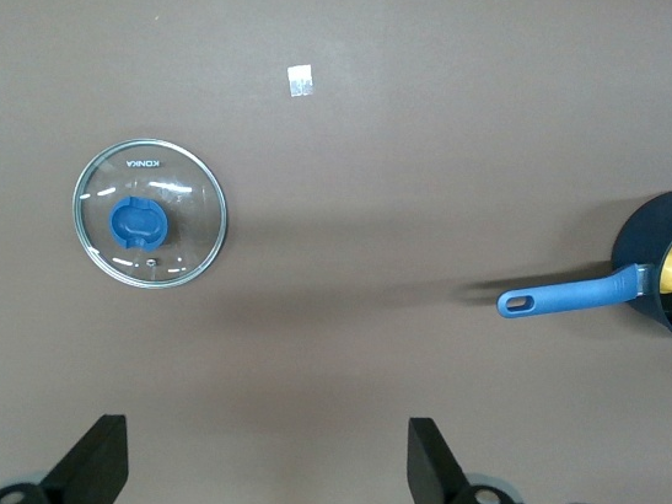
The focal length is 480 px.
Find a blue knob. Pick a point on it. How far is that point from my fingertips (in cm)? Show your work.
Where the fingertips would meet: at (270, 426), depth ≈ 16.4 cm
Blue knob: at (139, 221), depth ≈ 50.7 cm
Ahead = object depth − fingertip depth = 50.7 − 16.4 = 34.3 cm
Right of the fingertips ≈ -16.1 cm
Down from the fingertips ≈ -8.8 cm
Straight-line distance = √(ahead² + right² + down²) = √(34.3² + (-16.1)² + (-8.8)²) = 38.9 cm
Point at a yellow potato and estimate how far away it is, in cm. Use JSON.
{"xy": [671, 278], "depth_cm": 50.7}
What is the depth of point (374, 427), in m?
0.61
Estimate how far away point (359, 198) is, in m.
0.54
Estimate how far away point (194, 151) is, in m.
0.53
